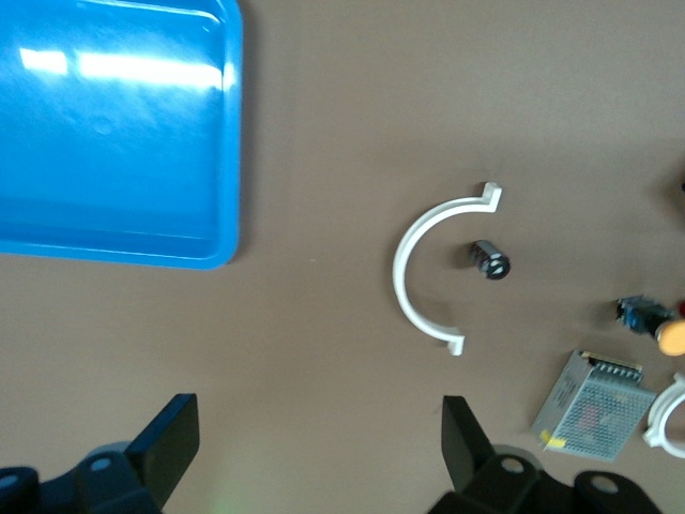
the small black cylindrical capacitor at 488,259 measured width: 3 centimetres.
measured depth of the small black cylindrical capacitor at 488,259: 42 centimetres.
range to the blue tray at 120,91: 39 centimetres.
